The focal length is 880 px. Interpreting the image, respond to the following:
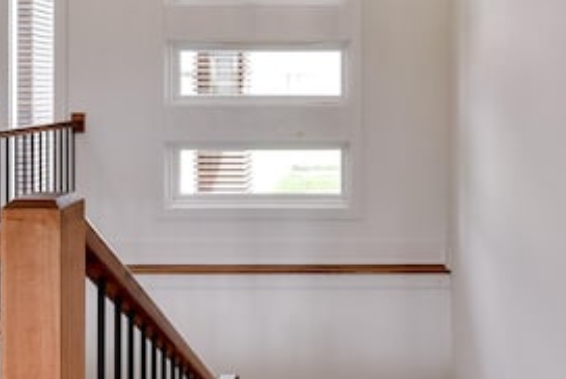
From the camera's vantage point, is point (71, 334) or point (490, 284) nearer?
point (71, 334)

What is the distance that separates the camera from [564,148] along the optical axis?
239cm

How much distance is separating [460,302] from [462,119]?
978mm

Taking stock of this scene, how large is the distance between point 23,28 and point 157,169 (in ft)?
3.81

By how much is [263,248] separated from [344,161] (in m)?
0.72

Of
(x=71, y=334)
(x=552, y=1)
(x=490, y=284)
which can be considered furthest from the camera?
(x=490, y=284)

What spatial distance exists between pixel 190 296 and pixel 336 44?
173 centimetres

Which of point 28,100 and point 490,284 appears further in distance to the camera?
point 28,100

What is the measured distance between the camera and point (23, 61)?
17.7 ft

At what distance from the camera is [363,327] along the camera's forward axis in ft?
17.1

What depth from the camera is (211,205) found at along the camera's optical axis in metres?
5.36

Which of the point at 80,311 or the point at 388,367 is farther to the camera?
the point at 388,367

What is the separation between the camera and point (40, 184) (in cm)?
497

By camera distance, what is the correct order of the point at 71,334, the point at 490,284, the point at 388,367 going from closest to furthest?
the point at 71,334 → the point at 490,284 → the point at 388,367

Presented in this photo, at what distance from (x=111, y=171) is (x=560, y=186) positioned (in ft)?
11.3

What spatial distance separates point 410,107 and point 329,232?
2.91ft

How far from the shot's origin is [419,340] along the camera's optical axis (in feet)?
17.0

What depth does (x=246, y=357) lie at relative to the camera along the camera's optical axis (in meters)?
5.26

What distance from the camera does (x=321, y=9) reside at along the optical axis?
524 centimetres

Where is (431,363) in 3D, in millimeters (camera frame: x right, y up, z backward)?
(884, -1031, -5166)

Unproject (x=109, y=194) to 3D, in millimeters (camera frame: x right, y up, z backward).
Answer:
(-1031, -33, -5352)

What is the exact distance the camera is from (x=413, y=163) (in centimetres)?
522

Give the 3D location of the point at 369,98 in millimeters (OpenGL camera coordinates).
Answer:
(516, 536, -5229)
